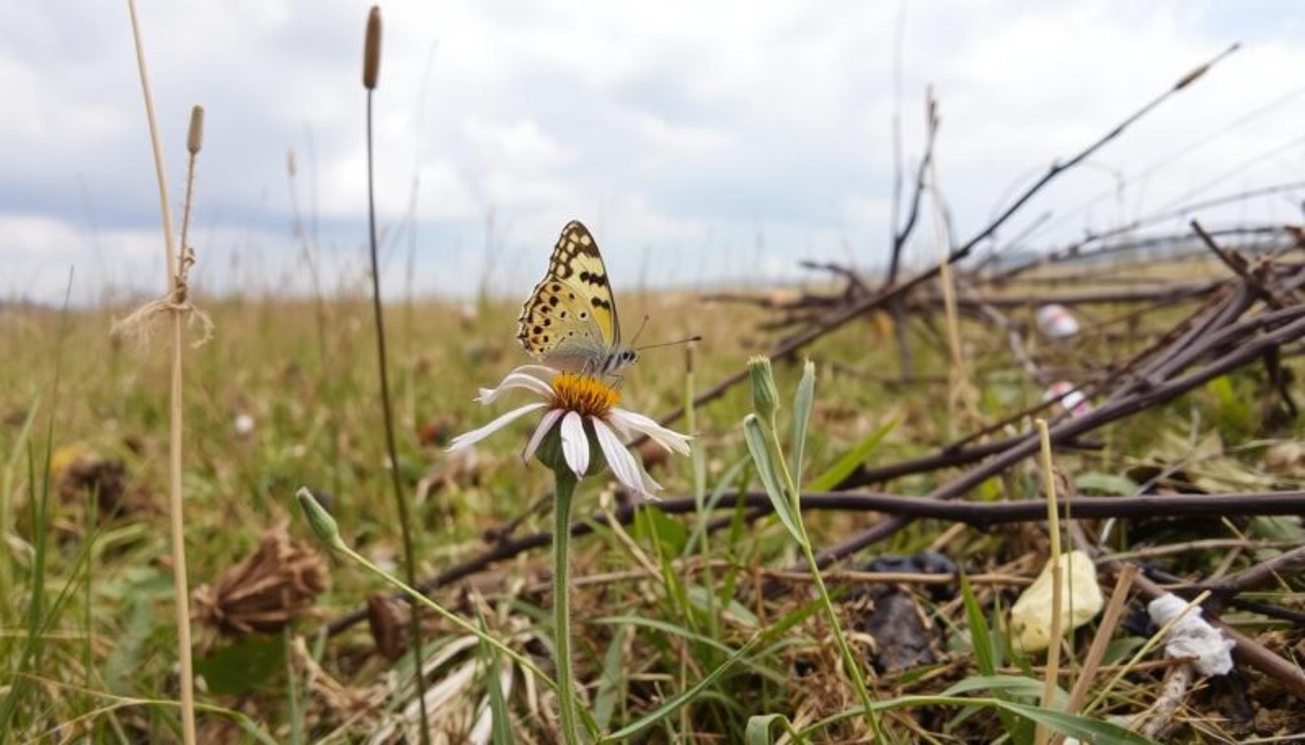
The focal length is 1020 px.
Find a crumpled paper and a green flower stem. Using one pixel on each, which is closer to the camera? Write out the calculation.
Crumpled paper: pixel (1193, 636), depth ≈ 45.8 cm
Green flower stem: pixel (822, 592), depth ≈ 35.8 cm
Comparison: 35.8 < 45.8
Closer: green flower stem
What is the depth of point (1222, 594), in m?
0.472
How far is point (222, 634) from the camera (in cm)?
62.5
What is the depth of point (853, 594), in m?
0.584
